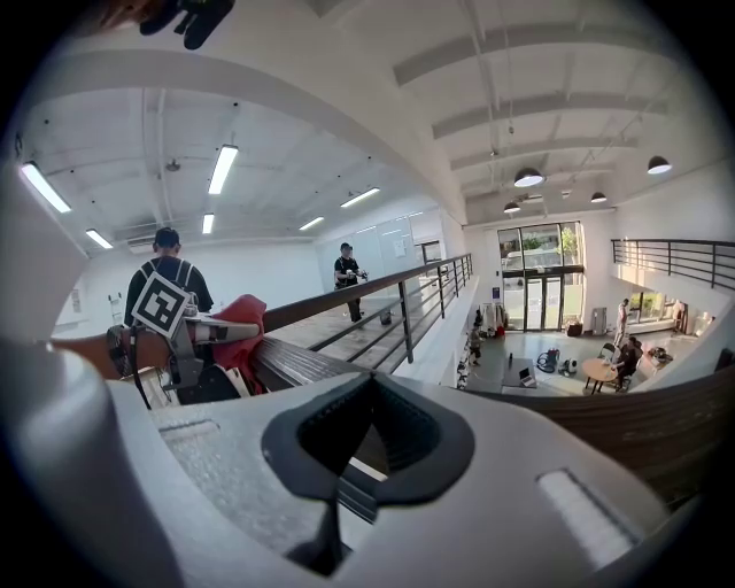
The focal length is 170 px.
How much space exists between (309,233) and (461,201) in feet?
18.541

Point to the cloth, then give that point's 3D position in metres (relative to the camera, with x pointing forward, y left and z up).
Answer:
(236, 317), at (0.249, 0.236, -0.048)

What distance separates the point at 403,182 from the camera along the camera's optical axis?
14.387 ft

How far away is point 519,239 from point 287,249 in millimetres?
8775

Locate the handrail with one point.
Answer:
(309,369)

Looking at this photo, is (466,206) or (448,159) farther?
(466,206)

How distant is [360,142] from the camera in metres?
1.130

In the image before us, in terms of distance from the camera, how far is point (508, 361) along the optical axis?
3747 mm

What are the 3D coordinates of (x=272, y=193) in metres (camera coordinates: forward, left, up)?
(3.993, 2.755, 2.626)

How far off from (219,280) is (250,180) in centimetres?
328.5

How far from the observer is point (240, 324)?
236 millimetres

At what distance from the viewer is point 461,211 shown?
466.6 centimetres

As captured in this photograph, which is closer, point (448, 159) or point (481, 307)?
point (448, 159)

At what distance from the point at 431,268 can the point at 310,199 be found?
464.3 centimetres

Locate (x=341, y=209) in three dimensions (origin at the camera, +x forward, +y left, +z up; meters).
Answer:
(5.665, 1.112, 2.785)

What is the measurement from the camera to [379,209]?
498.4 cm

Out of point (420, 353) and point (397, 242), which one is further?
point (397, 242)

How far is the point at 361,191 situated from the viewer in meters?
4.948

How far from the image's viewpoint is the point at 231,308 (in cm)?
25.2
